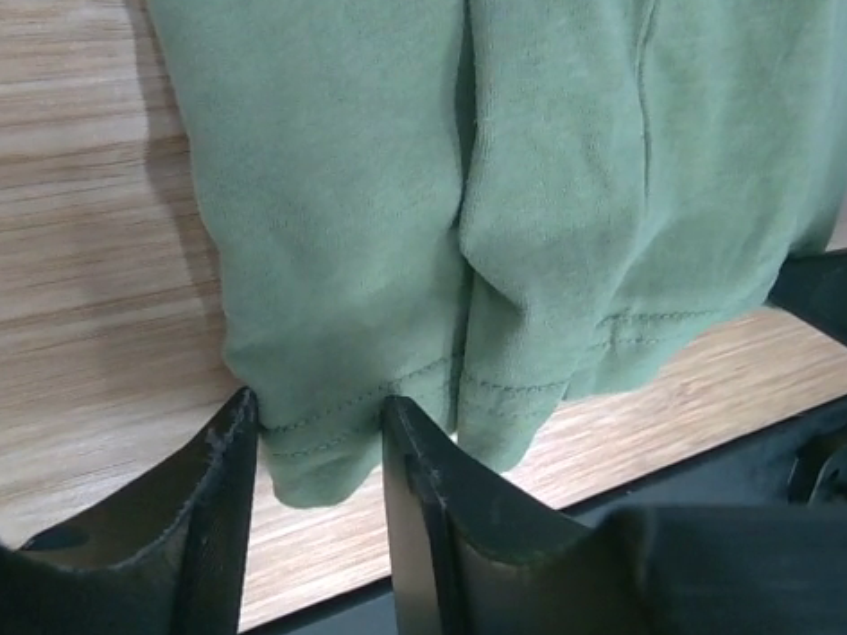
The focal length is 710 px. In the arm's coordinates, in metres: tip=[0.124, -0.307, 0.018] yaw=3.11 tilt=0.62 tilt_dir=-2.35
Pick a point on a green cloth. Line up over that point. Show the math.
Green cloth: pixel (519, 137)
Going straight down, the gripper lands at: (323, 411)
Offset right in the image: about 0.037 m
Offset up in the image: about 0.055 m
Image right, in the arm's axes = (cos(yaw), sin(yaw)) = (cos(3.11), sin(3.11)) = (-1.000, 0.032)
Image up, in the arm's axes = (-sin(yaw), cos(yaw)) = (-0.032, -1.000)
Move = offset right * image right + offset up * image up = 0.037 * (-1.000, 0.032) + 0.055 * (-0.032, -1.000) = (-0.039, -0.054) m
Target = tip + move = (0.124, -0.307) + (-0.039, -0.054) = (0.085, -0.361) m
Distance to move = sqrt((-0.039)^2 + (-0.054)^2) = 0.067 m
Lined up to begin with (within 0.02 m)? 0.067 >= 0.02, so no
